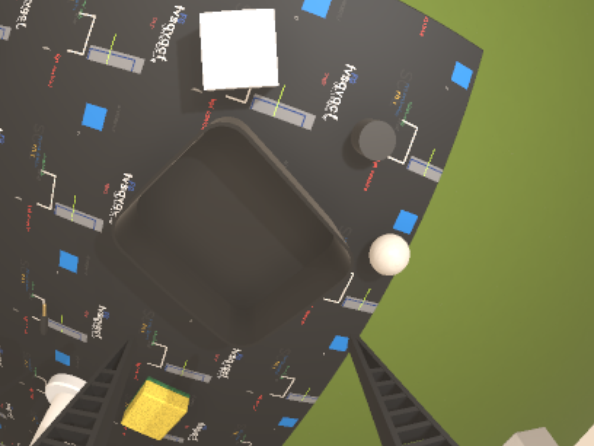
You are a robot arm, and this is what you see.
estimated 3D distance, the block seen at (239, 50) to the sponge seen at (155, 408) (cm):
40
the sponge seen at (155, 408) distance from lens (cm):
35
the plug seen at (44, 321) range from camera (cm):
32
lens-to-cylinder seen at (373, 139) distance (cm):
28
